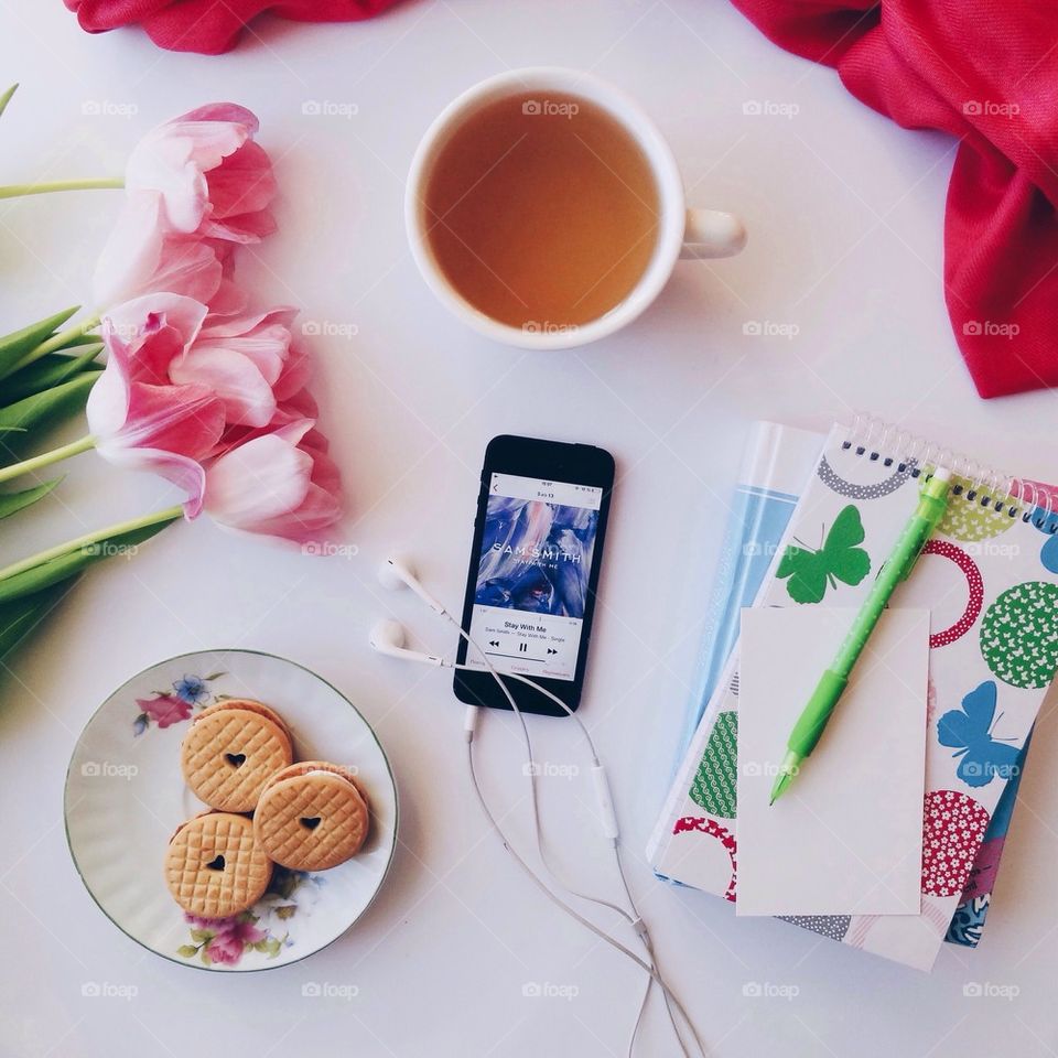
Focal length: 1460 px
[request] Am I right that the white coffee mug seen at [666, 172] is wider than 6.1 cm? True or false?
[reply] true
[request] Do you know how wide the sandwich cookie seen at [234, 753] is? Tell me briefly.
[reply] Approximately 4.8 cm.
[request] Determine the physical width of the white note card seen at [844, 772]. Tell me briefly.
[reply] About 7.7 cm.
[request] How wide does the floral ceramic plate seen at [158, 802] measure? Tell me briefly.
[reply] Just about 14.2 cm.
